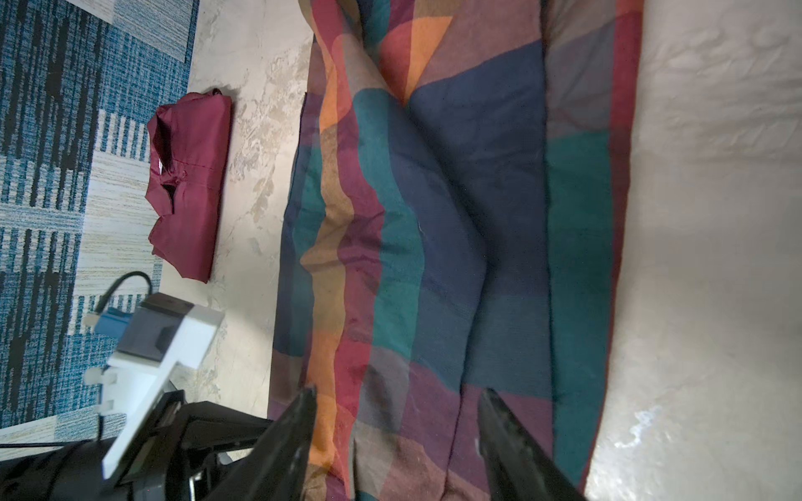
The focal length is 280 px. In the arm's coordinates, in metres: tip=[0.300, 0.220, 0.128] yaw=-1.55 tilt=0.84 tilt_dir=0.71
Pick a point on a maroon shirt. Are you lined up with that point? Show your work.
Maroon shirt: at (191, 181)
Spot straight below the gripper: (485, 354)
Gap right in the picture ≈ -0.404 m
Gap up in the picture ≈ 0.183 m
Picture right, in the arm's axes = (cos(yaw), sin(yaw)) = (cos(-1.55), sin(-1.55)) = (0.021, -1.000)
Picture up, in the arm's axes = (-sin(yaw), cos(yaw)) = (1.000, 0.021)
Move = gap right · picture right + gap up · picture up = -0.404 · (0.021, -1.000) + 0.183 · (1.000, 0.021) = (0.175, 0.408) m
New position = tip + move = (0.300, 0.220) + (0.175, 0.408) = (0.475, 0.628) m
Length of the move = √(0.175² + 0.408²) = 0.444 m
Lined up (within 0.02 m)? 0.444 ≥ 0.02, so no
